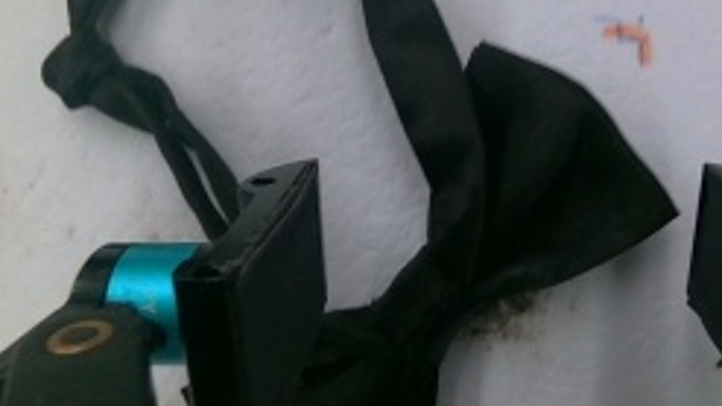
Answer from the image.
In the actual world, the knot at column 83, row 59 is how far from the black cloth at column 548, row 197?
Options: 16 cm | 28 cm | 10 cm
10 cm

